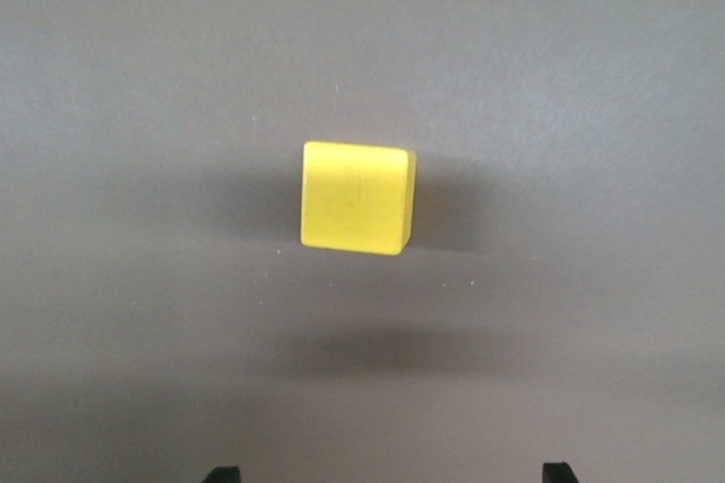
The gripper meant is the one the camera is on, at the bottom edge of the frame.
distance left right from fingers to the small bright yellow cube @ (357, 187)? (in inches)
The side-to-side move that centers the gripper on the small bright yellow cube @ (357, 187) is 0.8 in to the left.
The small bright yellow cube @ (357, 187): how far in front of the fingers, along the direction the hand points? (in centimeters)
Measured along the approach axis, the fingertips are short of the small bright yellow cube @ (357, 187) by 9.0 cm.
